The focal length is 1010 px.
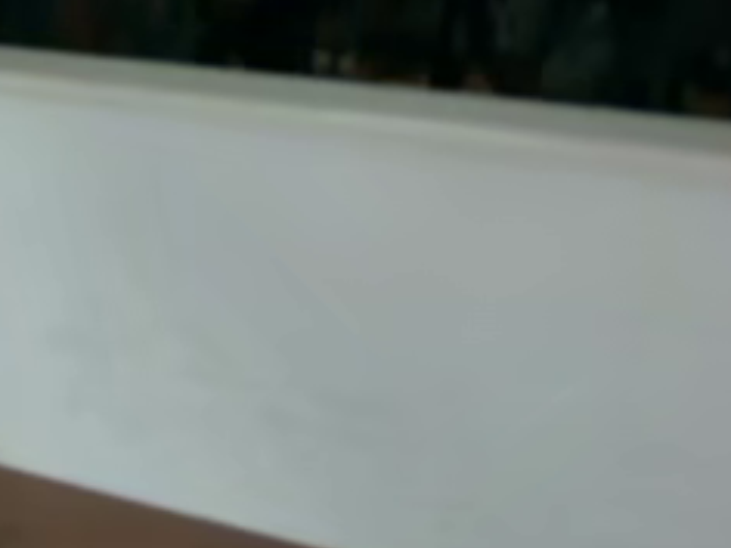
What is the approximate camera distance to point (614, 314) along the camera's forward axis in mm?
734

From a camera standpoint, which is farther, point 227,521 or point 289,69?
point 227,521

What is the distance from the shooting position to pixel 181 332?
0.81 m

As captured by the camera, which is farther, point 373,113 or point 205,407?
point 205,407

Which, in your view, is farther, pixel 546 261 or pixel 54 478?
pixel 54 478

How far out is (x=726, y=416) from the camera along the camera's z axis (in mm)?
740

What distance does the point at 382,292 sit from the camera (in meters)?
0.77

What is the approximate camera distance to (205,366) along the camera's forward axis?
2.686 ft

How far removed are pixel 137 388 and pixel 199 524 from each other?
0.429 ft

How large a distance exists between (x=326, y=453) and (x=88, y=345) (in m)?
0.22

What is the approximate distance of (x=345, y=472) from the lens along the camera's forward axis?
819mm

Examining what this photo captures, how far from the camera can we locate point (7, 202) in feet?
2.67

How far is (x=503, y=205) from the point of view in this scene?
0.73m

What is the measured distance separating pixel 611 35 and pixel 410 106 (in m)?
0.14

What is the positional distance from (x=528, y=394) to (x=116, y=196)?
1.151ft

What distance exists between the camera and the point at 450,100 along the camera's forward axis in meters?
0.74

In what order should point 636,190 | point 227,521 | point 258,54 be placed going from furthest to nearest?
point 227,521 > point 258,54 > point 636,190

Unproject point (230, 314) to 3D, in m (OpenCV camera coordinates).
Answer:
(-0.109, 0.032, 0.798)

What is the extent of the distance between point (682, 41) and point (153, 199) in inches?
15.39

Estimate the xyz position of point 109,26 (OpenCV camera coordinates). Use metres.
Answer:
(-0.207, -0.201, 0.802)

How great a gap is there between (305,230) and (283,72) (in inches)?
4.99

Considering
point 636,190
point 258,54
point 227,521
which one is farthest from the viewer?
point 227,521

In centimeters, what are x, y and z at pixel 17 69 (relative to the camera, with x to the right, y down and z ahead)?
(-28.2, -16.7, 78.9)
